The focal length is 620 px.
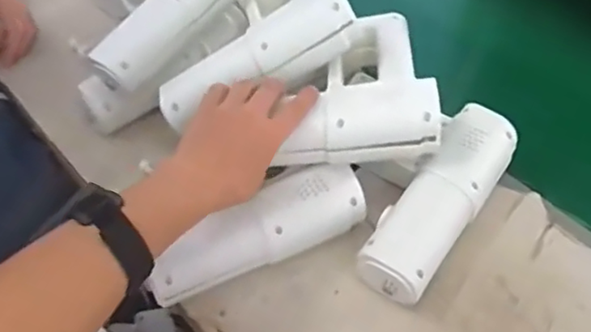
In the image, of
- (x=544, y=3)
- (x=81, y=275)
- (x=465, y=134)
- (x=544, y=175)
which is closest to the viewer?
(x=81, y=275)

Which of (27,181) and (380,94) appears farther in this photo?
(27,181)

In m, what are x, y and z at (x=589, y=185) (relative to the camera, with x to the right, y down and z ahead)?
(0.497, 0.032, 1.048)

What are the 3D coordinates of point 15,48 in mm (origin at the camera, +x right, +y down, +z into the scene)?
(-358, -151, 794)

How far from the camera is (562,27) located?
0.962 m

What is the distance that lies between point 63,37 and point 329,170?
0.455 meters

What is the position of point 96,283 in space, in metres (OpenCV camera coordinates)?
(-0.132, 0.078, 0.412)

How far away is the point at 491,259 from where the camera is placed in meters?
0.578

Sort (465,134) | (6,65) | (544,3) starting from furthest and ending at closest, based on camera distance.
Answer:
1. (544,3)
2. (6,65)
3. (465,134)

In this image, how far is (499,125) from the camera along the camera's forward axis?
609 millimetres

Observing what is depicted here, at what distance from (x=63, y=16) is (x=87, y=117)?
0.689 feet

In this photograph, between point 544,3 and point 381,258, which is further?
point 544,3

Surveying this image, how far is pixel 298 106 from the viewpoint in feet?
1.838

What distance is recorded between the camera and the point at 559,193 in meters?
1.066

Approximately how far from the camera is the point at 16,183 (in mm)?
1024

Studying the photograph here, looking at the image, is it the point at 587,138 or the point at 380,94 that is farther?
the point at 587,138

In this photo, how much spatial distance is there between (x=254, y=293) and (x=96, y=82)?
0.951ft

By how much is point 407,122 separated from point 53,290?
1.061ft

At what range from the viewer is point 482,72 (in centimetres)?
103.5

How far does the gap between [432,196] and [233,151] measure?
184 mm

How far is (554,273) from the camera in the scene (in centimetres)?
56.7

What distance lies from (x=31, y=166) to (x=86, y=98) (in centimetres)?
42.7

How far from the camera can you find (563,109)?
39.95 inches
